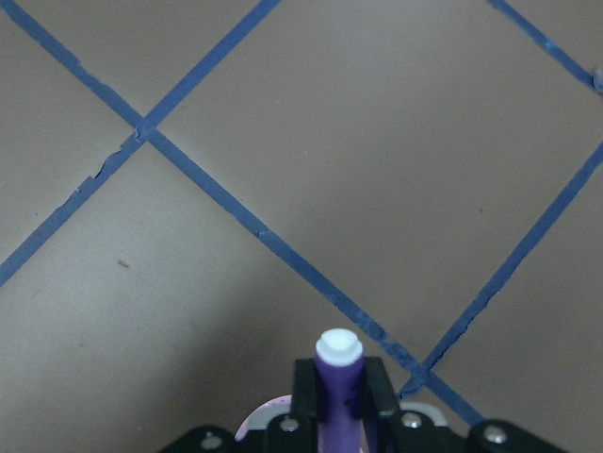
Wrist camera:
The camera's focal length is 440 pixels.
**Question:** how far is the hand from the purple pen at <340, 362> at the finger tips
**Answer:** 1.5 centimeters.

